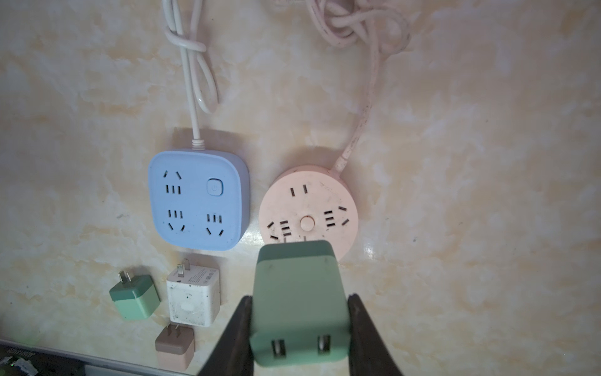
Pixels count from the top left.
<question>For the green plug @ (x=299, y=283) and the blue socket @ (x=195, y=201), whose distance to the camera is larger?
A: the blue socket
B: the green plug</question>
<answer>A</answer>
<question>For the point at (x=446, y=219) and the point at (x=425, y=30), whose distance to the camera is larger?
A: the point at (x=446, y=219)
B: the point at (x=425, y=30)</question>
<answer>A</answer>
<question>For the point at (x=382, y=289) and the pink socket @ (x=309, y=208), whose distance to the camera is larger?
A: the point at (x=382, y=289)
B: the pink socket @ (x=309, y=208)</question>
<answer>A</answer>
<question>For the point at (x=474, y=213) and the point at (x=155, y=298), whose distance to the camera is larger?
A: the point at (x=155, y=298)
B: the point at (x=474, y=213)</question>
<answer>A</answer>
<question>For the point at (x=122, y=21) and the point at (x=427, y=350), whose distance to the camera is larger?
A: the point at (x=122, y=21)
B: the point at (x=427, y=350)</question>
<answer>B</answer>
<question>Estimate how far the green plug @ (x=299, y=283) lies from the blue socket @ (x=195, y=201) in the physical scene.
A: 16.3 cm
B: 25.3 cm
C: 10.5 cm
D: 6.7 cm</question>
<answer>A</answer>
